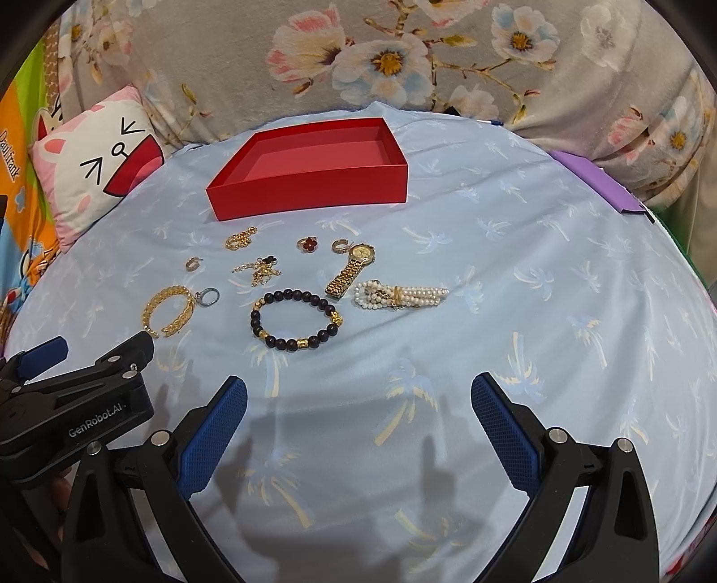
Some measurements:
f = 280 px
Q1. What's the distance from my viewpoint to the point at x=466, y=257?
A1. 0.245 metres

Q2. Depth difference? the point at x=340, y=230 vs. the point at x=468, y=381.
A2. 0.114 metres

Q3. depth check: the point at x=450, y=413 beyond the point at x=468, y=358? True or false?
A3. false

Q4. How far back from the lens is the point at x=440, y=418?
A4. 0.152 metres

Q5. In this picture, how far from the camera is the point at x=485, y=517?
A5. 0.108 metres

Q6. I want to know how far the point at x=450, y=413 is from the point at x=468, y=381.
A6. 0.026 metres

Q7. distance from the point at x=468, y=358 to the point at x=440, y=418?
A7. 0.048 metres

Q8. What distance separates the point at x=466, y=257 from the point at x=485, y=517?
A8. 0.214 metres

